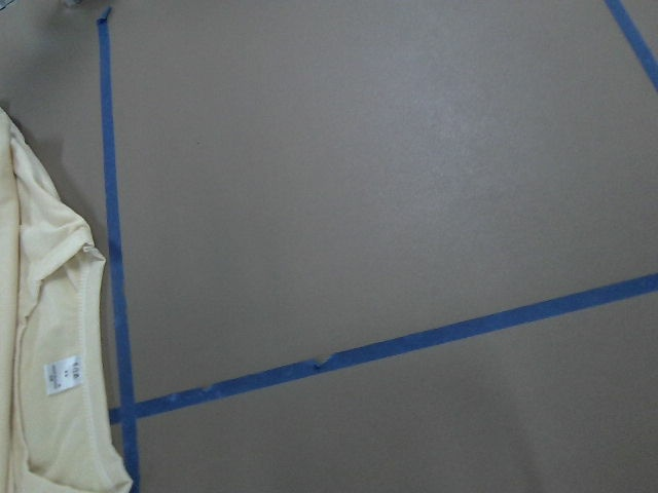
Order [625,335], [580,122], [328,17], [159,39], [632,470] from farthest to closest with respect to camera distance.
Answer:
[159,39]
[328,17]
[580,122]
[625,335]
[632,470]

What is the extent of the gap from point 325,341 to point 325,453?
65 millimetres

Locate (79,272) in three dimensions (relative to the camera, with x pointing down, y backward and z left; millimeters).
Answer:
(20, -347, 183)

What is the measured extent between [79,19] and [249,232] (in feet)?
0.939

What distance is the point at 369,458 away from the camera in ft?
0.891

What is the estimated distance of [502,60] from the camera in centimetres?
34.4

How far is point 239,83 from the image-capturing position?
1.247 feet

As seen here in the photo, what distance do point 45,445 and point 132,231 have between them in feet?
0.497

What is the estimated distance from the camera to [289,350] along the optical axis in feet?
0.987

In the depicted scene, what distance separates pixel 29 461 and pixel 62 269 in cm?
13.0

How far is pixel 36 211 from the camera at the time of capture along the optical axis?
36.8cm

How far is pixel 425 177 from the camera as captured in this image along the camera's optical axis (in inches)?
12.77

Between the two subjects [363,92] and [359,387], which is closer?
[359,387]

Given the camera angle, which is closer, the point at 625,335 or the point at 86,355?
the point at 625,335

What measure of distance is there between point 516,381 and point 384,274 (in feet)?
0.326

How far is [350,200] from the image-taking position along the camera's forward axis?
12.94 inches

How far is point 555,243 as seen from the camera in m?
0.294

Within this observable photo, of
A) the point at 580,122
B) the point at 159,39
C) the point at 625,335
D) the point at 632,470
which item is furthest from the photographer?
the point at 159,39

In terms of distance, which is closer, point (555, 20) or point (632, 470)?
point (632, 470)

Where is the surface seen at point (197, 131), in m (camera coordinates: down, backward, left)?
(-0.088, -0.371, 0.103)

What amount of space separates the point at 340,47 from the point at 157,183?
17.7 cm

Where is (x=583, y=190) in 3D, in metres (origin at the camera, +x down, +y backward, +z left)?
(-0.035, -0.302, -0.161)

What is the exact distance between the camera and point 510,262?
295 mm
